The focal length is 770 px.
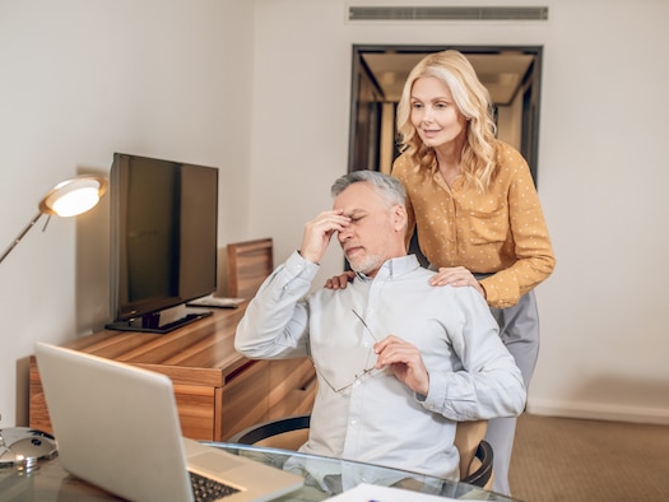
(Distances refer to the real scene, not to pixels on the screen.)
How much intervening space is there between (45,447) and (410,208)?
1.30m

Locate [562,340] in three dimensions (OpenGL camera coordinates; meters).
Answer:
(1.36, -0.53, -4.56)

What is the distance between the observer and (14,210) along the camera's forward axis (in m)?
2.13

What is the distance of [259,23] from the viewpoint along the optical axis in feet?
15.5

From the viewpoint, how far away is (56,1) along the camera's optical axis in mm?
2317

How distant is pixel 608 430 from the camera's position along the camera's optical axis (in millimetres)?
4260

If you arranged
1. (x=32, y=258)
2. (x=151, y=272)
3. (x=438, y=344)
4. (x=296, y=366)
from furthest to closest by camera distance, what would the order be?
(x=296, y=366) > (x=151, y=272) > (x=32, y=258) > (x=438, y=344)

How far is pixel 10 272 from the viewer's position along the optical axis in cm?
217

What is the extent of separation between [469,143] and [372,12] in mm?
2728

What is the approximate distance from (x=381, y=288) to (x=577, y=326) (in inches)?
121

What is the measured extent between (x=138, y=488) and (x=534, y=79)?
3.85 m

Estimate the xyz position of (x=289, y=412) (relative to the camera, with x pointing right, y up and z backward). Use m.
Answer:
(-0.18, -0.65, -3.08)

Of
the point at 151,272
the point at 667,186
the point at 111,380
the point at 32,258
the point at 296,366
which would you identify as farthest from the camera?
the point at 667,186

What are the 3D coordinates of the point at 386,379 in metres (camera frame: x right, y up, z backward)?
(0.12, -0.29, -1.71)

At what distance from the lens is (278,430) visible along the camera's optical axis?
5.89 ft

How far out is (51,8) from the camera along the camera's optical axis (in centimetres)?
229

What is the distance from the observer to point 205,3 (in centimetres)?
373

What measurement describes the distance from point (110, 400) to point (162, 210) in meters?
1.74

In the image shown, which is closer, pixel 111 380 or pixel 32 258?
pixel 111 380

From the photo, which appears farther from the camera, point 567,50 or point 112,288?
point 567,50

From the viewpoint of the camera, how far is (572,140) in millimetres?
4494

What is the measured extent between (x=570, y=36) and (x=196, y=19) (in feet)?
7.26

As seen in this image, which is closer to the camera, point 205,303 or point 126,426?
point 126,426
